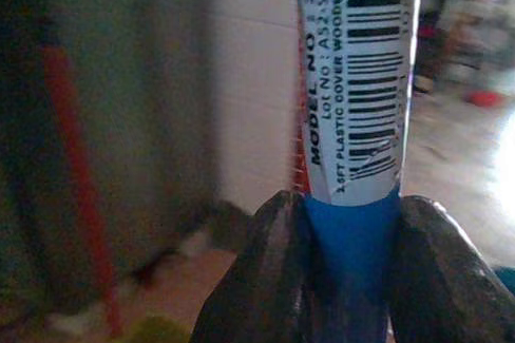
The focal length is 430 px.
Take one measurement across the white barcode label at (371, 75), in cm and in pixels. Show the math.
Actual size ~ 1.7 cm
Edges: (305, 75), (408, 75)
Size in the image = 408 - 305 = 103 px
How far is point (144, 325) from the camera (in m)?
0.97
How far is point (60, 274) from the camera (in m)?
0.95
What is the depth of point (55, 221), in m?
0.92
